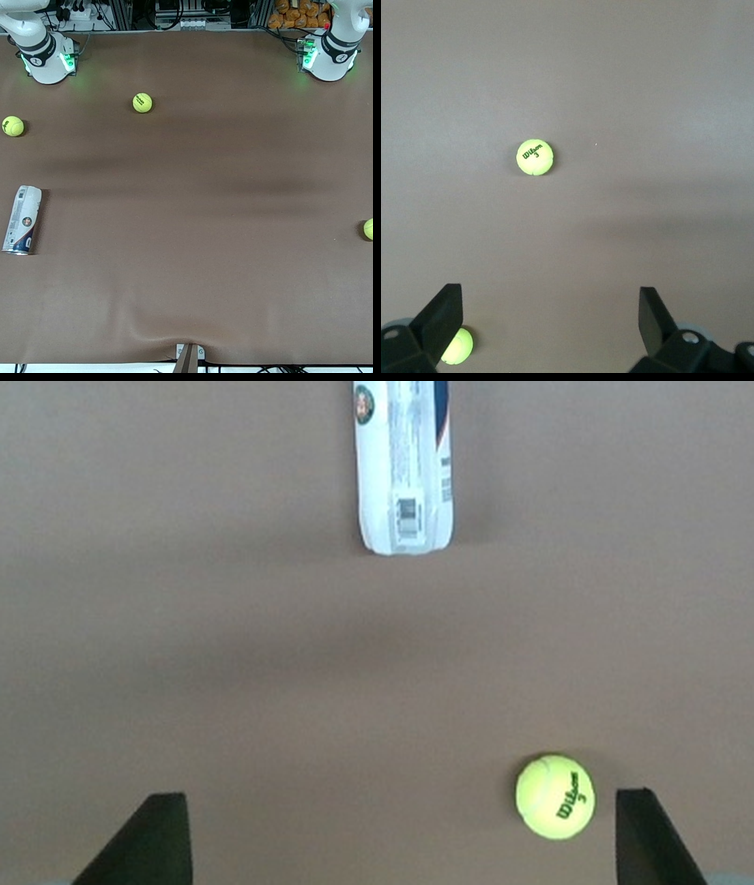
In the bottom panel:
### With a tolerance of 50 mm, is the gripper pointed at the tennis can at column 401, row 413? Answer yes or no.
No.

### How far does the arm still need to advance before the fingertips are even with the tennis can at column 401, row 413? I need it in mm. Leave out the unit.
388

